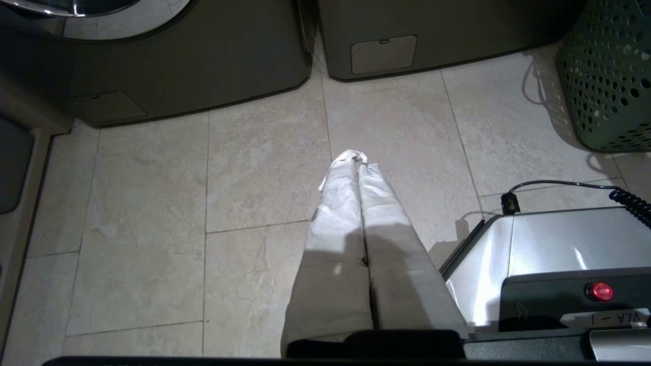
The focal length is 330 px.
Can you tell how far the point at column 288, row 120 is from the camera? 956 mm
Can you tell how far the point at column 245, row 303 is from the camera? 802 mm
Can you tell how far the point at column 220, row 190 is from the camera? 908 mm
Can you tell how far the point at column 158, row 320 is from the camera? 817 mm
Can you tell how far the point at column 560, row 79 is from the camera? 882 mm
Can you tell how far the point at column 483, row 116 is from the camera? 888 mm
